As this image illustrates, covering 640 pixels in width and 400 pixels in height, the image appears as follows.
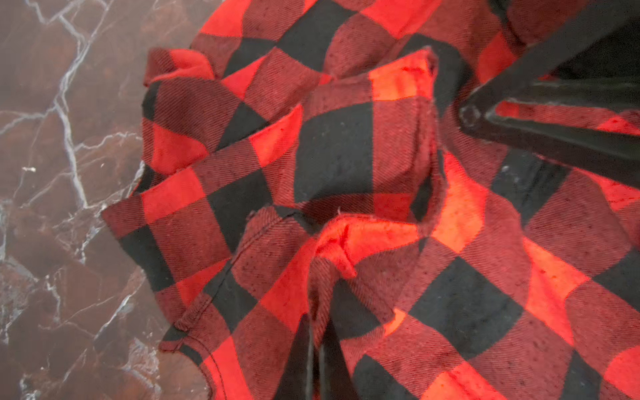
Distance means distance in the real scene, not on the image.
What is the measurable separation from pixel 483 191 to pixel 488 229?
0.72 inches

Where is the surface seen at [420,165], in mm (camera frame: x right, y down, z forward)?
(46, -14, 101)

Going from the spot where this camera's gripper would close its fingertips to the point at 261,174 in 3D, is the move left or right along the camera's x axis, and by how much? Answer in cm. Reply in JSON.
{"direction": "left", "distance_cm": 3.4}

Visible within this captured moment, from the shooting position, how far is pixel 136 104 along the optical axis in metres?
0.164

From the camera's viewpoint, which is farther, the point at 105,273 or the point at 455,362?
the point at 105,273

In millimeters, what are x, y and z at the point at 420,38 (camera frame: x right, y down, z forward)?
(51, -75, 112)

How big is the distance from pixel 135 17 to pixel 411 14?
19.4 cm

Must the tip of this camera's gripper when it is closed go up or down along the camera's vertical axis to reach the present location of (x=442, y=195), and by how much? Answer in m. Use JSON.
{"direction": "up", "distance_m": 0.052}

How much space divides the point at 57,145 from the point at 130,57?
86 millimetres

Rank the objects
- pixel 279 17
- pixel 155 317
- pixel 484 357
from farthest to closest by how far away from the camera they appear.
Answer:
pixel 155 317 → pixel 279 17 → pixel 484 357

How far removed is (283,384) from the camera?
0.198 ft

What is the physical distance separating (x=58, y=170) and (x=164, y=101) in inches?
5.07

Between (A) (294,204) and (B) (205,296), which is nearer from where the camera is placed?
(A) (294,204)

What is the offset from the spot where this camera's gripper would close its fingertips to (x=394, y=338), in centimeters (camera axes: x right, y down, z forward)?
(4.4, 2.4, 3.5)

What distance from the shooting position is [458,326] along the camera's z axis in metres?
0.116

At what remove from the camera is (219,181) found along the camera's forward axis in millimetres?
136

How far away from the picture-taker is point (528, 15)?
0.123 meters

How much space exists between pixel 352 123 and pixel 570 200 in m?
0.121

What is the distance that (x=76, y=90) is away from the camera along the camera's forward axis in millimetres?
170

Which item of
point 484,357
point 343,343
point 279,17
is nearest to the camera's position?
point 343,343

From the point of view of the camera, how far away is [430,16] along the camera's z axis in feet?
0.384

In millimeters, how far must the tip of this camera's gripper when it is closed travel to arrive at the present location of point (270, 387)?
43

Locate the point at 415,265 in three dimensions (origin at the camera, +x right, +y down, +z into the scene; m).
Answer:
(0.048, 0.031, 0.111)

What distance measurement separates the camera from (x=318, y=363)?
7.3 centimetres

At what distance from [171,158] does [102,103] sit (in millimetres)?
89

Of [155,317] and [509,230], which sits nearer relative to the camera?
[509,230]

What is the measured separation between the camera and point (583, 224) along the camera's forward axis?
4.52 inches
